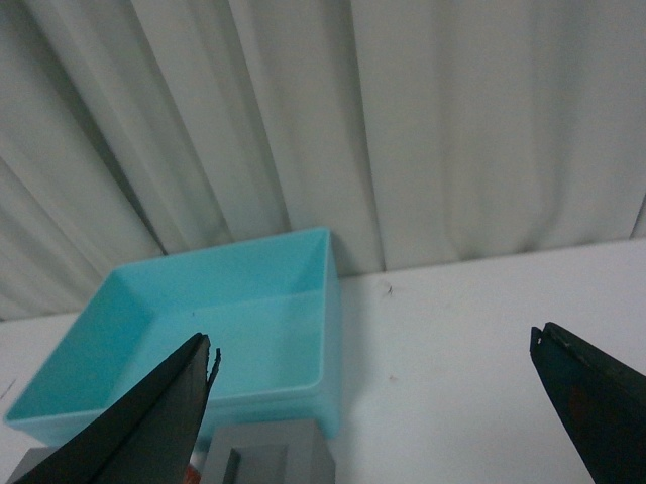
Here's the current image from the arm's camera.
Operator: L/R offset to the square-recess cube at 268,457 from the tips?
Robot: 5.4 cm left
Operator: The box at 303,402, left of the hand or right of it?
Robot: Left
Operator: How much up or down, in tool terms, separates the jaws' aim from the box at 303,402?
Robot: 22.2 cm down
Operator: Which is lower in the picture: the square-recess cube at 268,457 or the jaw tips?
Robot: The square-recess cube at 268,457
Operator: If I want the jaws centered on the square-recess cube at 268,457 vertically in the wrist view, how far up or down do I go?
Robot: 24.5 cm down
